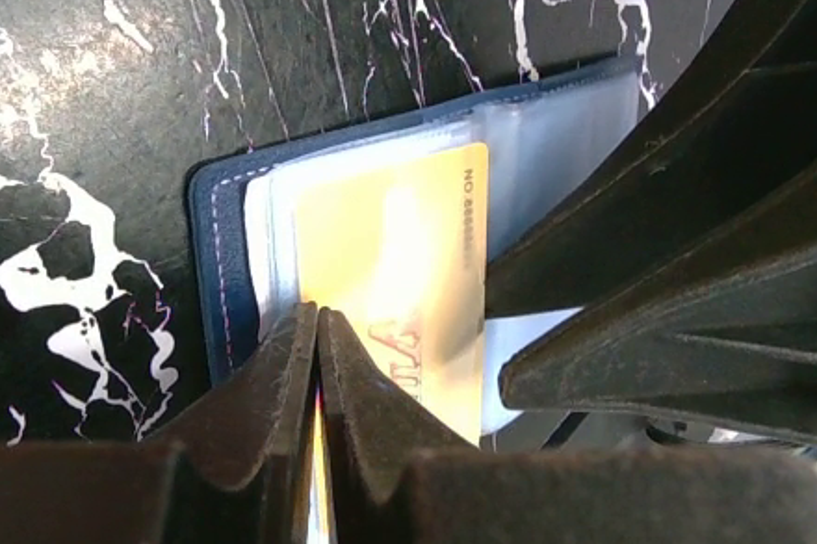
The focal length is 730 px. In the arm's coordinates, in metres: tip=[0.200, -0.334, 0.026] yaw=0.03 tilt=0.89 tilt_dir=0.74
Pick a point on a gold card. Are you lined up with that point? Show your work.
Gold card: at (394, 236)
Going straight down, the gripper lands at: (315, 323)
Error right in the image ≈ 0.023 m
Error up in the image ≈ 0.012 m
Image right, in the arm's axes = (cos(yaw), sin(yaw)) = (cos(0.03), sin(0.03)) = (1.000, 0.030)
Image up, in the arm's axes = (-sin(yaw), cos(yaw)) = (-0.030, 1.000)
Move = error right · image right + error up · image up = 0.023 · (1.000, 0.030) + 0.012 · (-0.030, 1.000) = (0.023, 0.013) m
New position = tip + move = (0.200, -0.334) + (0.023, 0.013) = (0.223, -0.321) m
Length of the move = √(0.023² + 0.013²) = 0.026 m
Lined up (within 0.02 m)? 0.026 ≥ 0.02, so no
